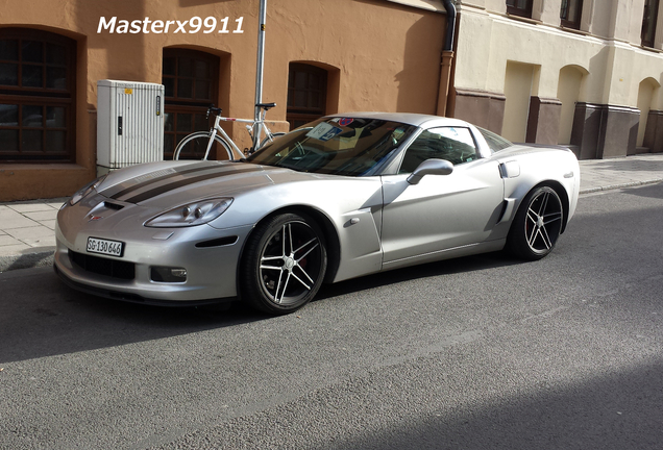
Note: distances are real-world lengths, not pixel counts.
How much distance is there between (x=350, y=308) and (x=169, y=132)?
20.2 ft

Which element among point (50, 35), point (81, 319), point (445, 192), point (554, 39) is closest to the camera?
point (81, 319)

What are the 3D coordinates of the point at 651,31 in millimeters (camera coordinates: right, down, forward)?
(9005, -5450, 19875)

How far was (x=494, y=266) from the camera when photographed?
6.52m

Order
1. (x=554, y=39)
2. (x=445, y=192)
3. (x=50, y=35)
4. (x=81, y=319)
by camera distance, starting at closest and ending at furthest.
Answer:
1. (x=81, y=319)
2. (x=445, y=192)
3. (x=50, y=35)
4. (x=554, y=39)

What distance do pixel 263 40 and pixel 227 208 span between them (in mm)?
5928

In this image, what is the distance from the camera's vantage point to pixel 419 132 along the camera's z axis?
19.1 ft

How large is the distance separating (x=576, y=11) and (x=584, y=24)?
0.36m

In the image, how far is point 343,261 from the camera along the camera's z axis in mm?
5105

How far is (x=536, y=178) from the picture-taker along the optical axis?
657cm

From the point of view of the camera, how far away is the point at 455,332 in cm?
465

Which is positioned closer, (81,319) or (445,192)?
(81,319)

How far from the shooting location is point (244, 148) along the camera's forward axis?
35.1 ft

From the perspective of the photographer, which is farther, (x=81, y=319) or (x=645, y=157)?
(x=645, y=157)

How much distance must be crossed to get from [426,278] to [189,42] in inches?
225

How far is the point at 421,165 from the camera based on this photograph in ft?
17.9

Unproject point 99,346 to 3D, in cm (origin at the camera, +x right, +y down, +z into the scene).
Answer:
(-135, 71, 410)

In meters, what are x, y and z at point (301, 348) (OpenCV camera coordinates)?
(-0.18, 0.74, 4.23)

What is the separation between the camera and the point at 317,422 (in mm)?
3297

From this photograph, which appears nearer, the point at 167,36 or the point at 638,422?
the point at 638,422

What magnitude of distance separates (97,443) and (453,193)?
3675 millimetres

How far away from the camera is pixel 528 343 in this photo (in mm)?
4512

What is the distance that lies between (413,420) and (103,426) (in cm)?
143
